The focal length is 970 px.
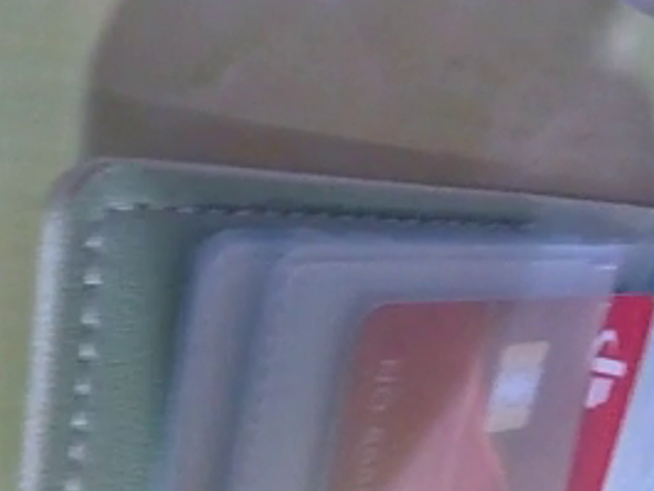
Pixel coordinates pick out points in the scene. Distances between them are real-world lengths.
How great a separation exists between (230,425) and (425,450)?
0.083ft

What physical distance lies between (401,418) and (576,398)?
0.099ft

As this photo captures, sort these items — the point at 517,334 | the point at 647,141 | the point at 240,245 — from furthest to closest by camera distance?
the point at 647,141
the point at 517,334
the point at 240,245

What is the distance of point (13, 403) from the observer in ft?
0.267

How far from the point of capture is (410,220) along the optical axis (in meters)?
0.102

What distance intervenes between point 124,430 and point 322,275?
22mm

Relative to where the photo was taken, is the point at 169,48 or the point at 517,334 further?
the point at 517,334

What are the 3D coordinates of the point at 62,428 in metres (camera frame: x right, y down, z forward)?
(-0.023, 0.016, 0.084)

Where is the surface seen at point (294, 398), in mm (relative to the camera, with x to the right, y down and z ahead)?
(-3, 14, 88)

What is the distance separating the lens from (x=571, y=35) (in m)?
0.113

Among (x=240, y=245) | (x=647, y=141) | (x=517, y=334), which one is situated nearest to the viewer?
(x=240, y=245)

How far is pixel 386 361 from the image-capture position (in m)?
0.095

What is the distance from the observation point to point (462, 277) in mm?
99

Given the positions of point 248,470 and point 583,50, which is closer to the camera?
point 248,470

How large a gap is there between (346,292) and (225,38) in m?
0.025

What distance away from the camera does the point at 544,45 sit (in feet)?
0.364

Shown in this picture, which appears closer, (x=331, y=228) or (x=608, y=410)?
(x=331, y=228)

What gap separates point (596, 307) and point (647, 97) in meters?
0.029

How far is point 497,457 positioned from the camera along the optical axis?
0.362ft

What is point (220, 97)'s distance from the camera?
0.285 ft

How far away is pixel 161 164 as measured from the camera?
8.5 centimetres

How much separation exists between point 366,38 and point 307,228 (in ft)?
0.065

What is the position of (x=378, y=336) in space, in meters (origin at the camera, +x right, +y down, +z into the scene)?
(0.005, 0.009, 0.093)
